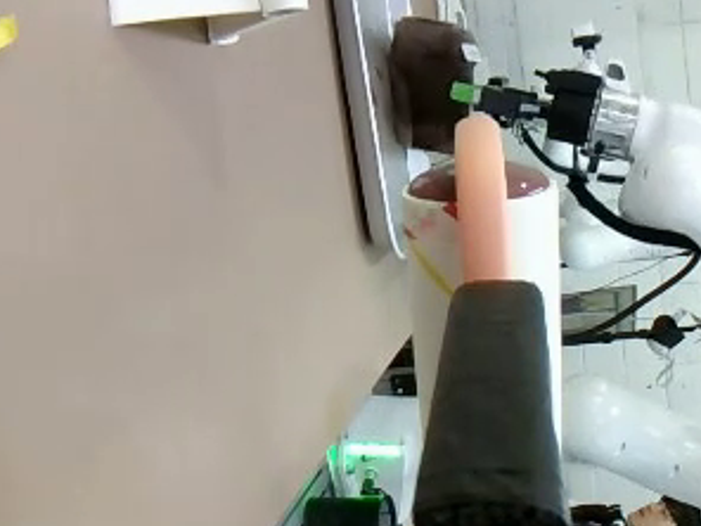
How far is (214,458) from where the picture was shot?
1.673ft

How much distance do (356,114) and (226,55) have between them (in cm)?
28.3

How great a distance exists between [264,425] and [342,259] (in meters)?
0.255

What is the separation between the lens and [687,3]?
3590 mm

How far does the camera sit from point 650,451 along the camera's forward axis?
1.027 metres

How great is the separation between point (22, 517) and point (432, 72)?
82.0 cm

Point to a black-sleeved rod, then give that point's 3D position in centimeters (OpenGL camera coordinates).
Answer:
(496,451), at (1.9, -2.5, -11.1)

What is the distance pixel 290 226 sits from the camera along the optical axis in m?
0.684

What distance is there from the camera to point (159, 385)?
1.504ft

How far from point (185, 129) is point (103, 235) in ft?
0.410

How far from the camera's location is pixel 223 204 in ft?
1.863

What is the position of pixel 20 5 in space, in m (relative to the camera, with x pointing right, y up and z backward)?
(-0.151, 0.118, -0.363)

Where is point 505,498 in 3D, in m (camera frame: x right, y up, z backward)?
(0.019, -0.029, -0.101)

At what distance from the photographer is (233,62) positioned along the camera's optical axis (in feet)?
1.973

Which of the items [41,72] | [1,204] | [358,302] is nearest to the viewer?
[1,204]

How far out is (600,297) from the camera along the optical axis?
296.0 cm

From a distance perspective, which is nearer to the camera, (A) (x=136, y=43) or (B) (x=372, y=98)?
(A) (x=136, y=43)

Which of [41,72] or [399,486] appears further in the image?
[399,486]
